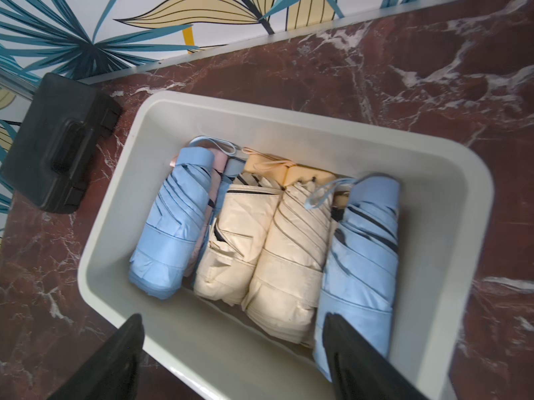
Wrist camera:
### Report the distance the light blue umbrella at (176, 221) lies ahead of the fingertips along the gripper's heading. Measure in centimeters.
14.1 centimeters more.

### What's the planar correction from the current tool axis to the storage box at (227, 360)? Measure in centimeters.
Go 0.7 centimeters left and 12.1 centimeters down.

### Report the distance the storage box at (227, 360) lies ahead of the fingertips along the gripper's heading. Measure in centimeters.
5.5 centimeters more.

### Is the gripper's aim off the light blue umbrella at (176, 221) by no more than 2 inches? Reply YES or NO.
NO.

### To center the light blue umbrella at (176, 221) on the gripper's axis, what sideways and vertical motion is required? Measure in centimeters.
Go 6.3 centimeters left and 4.1 centimeters down.

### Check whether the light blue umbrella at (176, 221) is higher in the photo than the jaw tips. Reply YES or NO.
YES.

